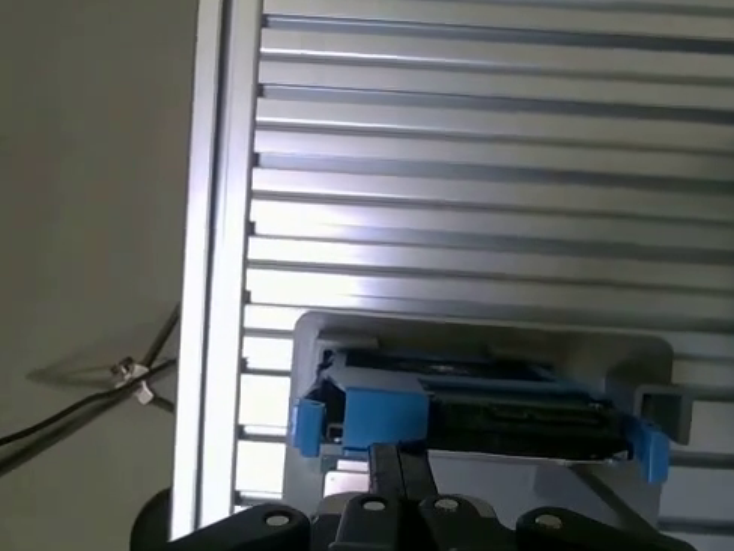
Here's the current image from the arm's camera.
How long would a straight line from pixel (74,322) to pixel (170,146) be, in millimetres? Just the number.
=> 387
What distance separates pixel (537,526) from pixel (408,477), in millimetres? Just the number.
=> 39
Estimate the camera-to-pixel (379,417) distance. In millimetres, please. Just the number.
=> 185
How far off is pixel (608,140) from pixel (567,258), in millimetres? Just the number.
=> 71
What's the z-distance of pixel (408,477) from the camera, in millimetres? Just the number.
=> 140
